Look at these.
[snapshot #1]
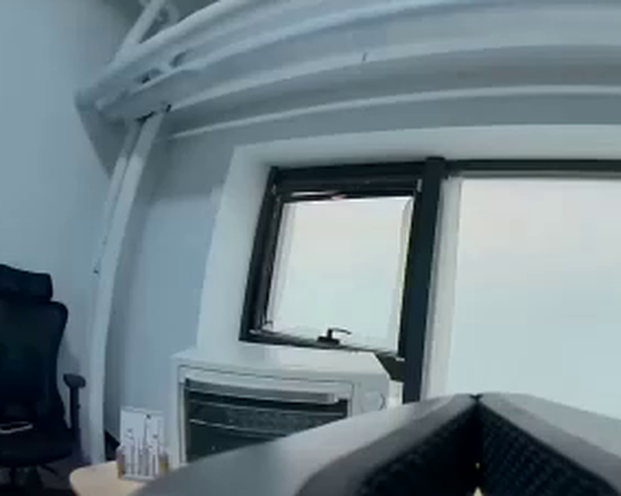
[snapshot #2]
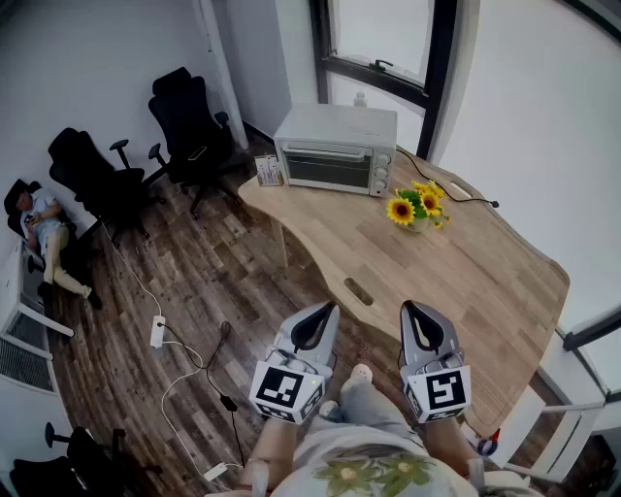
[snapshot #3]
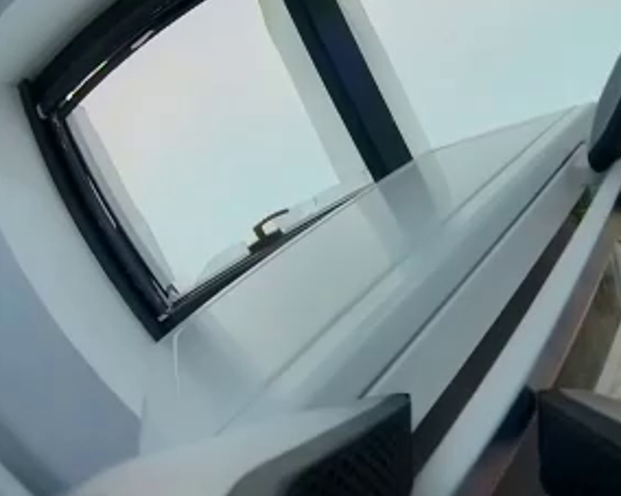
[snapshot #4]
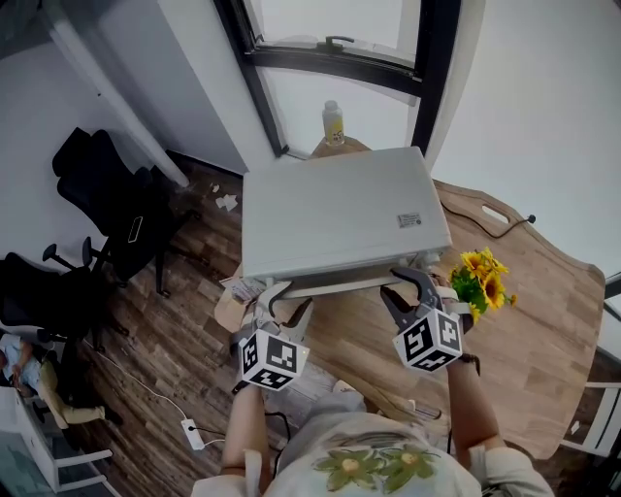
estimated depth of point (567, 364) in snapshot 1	89.5cm.
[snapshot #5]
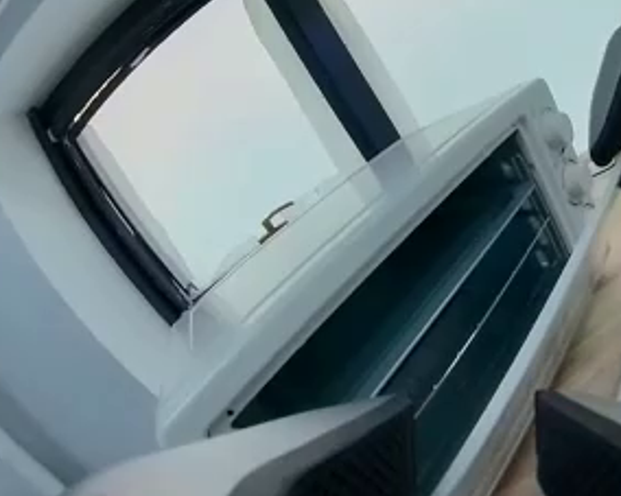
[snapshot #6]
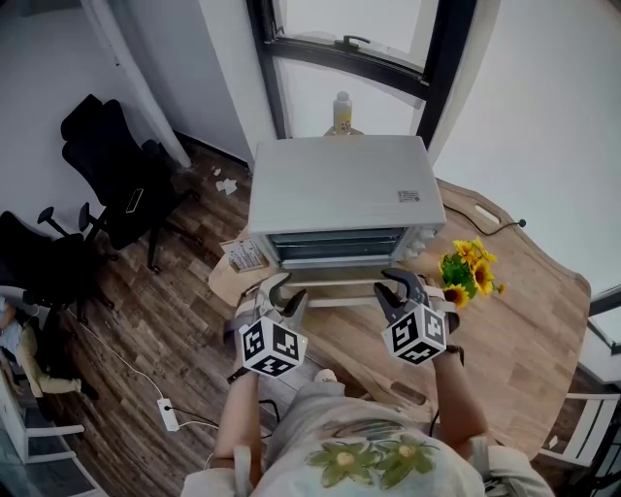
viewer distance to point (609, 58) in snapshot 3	65.2cm.
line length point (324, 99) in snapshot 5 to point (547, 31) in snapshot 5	72.9cm.
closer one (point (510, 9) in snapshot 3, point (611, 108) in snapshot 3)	Point (611, 108) in snapshot 3.
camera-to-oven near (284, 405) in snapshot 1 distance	64.8cm.
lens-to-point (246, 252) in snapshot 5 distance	116.1cm.
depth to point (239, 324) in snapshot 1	179.5cm.
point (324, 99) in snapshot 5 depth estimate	89.9cm.
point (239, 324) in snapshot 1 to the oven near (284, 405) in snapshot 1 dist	119.0cm.
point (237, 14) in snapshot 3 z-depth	86.0cm.
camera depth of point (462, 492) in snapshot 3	7.1cm.
